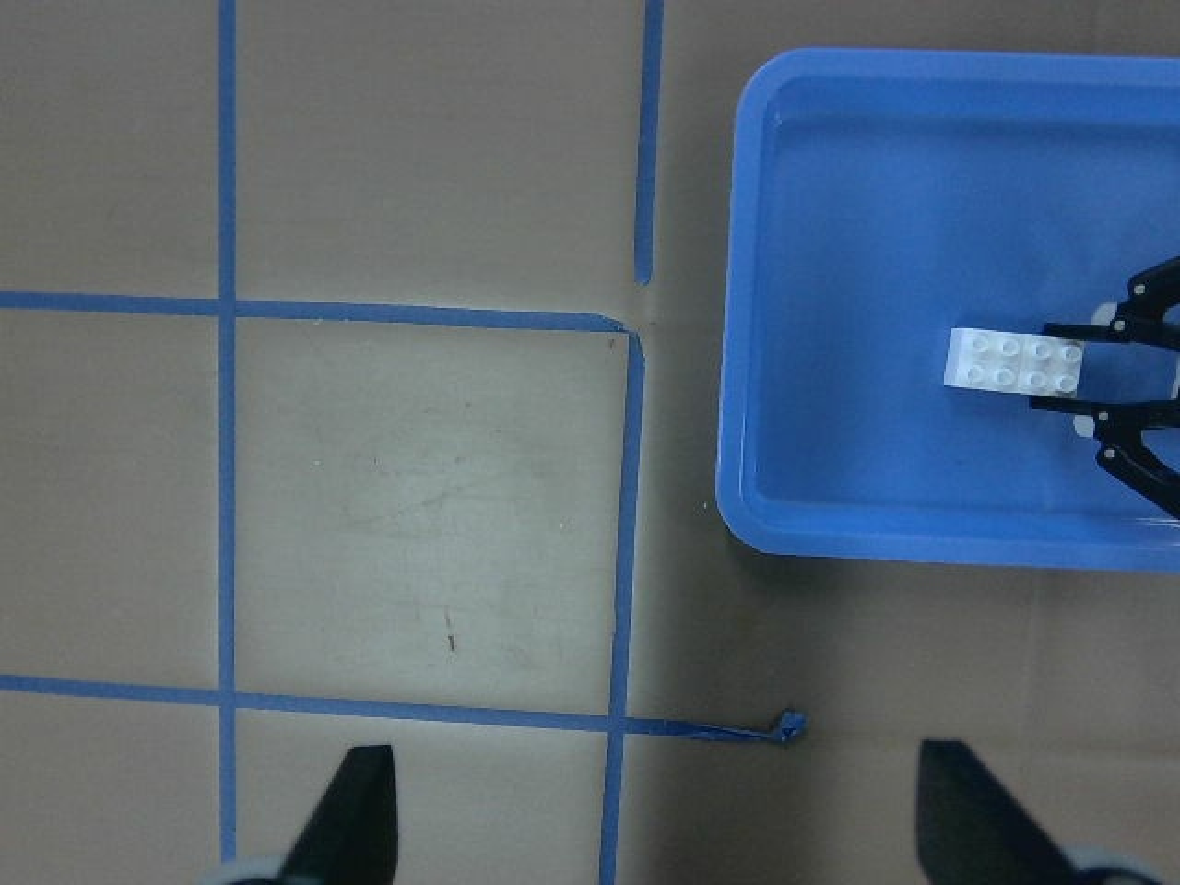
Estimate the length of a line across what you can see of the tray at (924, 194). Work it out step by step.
Physical size ≈ 25.8 cm
Opposite edges: (946, 561), (964, 54)
Apparent size = √((964 − 946)² + (561 − 54)²) = 507 px
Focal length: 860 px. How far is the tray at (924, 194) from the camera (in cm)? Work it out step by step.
Distance = focal length × physical size ÷ apparent size = 860 × 25.8 ÷ 507 = 43.8 cm
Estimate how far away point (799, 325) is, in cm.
47.8
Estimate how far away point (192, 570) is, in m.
0.522
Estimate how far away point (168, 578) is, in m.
0.523
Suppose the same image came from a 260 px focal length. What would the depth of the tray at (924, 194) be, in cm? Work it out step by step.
Distance = focal length × physical size ÷ apparent size = 260 × 25.8 ÷ 507 = 13.2 cm
